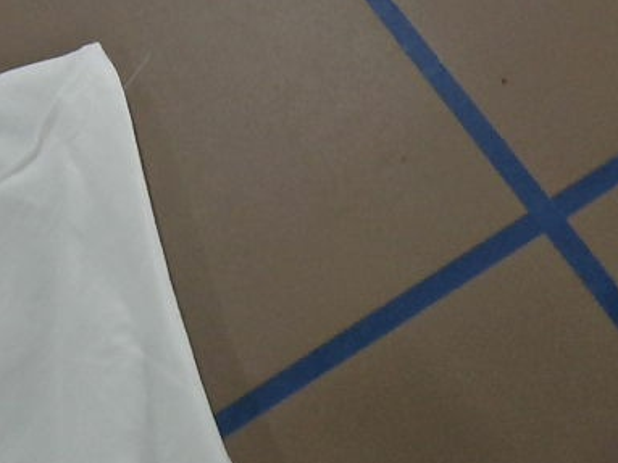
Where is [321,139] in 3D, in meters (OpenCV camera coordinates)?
(0.006, -0.041, 0.330)

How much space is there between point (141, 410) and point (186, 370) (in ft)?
0.078

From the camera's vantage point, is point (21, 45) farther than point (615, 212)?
Yes

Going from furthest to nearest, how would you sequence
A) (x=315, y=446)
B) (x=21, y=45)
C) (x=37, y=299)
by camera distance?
(x=21, y=45), (x=37, y=299), (x=315, y=446)

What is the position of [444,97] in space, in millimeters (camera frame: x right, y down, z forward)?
(59, -59, 328)

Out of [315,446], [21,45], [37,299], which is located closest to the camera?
[315,446]

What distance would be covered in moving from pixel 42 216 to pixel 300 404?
0.143 m

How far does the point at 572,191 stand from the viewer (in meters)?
0.311

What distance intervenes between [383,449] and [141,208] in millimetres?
143

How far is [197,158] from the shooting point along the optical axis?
335 mm

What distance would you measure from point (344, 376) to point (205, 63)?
157 mm

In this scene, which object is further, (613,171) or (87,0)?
(87,0)

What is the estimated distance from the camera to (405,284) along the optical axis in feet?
1.013

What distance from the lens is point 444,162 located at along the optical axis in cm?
32.0

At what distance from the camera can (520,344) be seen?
0.977ft

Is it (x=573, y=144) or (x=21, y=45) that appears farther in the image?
(x=21, y=45)

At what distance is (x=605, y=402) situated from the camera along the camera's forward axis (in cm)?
28.9

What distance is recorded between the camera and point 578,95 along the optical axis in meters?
0.321

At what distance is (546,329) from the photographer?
0.978 ft

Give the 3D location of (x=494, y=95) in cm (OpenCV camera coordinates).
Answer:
(8.0, -5.9, 32.5)

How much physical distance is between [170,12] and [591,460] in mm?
266

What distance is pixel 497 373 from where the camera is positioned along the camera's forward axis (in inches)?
11.65

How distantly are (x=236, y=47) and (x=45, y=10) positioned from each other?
0.105 m
